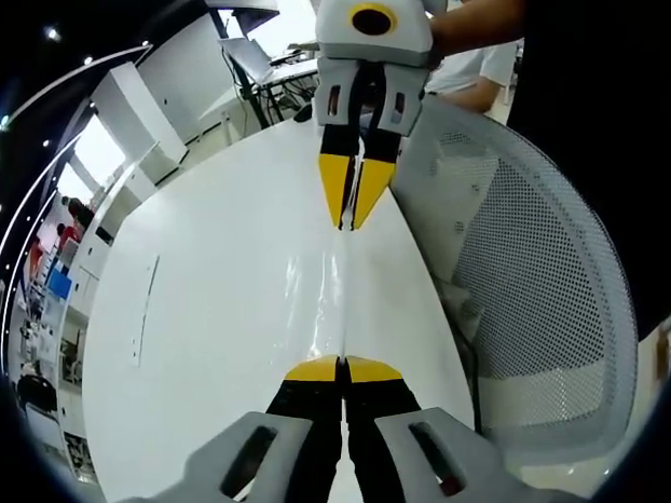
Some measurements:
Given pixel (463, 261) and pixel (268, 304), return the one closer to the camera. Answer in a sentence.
The closer one is pixel (463, 261).
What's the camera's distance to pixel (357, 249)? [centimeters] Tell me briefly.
31.9 cm.
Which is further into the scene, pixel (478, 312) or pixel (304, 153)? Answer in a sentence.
That would be pixel (304, 153).
